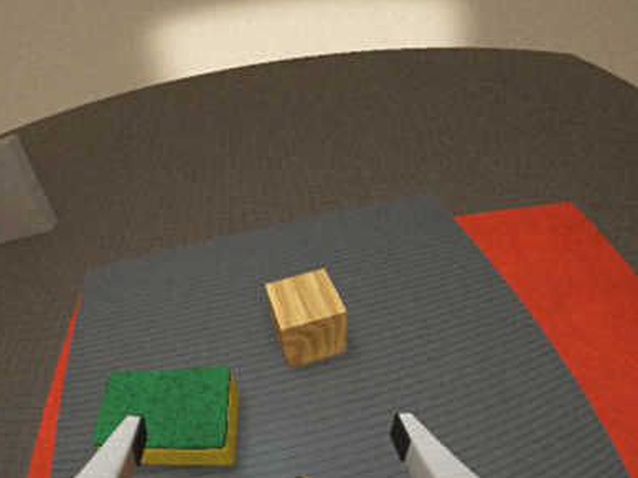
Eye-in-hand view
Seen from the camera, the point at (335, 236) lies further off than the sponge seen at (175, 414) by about 20 centimeters.
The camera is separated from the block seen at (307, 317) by 29 centimeters.
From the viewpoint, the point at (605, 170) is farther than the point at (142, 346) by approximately 170 centimeters.
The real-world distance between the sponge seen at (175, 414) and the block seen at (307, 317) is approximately 12 centimeters.
